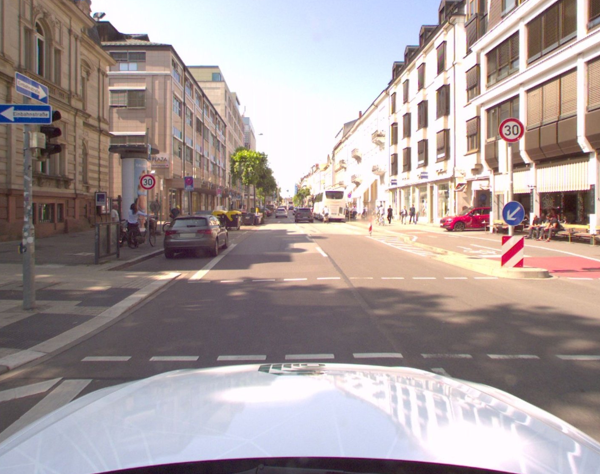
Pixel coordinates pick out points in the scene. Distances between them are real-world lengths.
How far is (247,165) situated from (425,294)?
111ft

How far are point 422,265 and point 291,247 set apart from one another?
6.46m

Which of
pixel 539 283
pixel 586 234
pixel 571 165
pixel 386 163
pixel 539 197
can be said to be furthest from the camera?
pixel 386 163

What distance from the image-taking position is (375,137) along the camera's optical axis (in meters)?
48.5

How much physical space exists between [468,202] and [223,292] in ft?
82.1

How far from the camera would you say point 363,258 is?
12716 millimetres

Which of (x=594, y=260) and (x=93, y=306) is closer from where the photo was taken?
(x=93, y=306)

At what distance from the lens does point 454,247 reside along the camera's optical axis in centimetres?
1636

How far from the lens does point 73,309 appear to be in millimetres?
6229

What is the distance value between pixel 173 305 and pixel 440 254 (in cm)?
1034

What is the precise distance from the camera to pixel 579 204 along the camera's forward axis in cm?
2178

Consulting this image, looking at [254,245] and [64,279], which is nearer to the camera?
[64,279]

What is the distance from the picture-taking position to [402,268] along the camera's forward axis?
1067cm

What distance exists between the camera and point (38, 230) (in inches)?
737

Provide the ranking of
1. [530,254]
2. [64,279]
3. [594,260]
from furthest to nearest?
[530,254], [594,260], [64,279]

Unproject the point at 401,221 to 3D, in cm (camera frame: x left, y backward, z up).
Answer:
(-917, -3772, 146)

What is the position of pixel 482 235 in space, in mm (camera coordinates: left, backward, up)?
(-9900, -22825, 129)

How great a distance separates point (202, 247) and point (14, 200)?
383 inches

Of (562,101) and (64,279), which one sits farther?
(562,101)

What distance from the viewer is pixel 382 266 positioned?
1108 cm

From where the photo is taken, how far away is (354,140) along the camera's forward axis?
68979 mm

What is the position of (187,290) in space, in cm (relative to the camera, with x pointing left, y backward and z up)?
(219, -797, -102)

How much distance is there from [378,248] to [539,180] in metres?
10.1
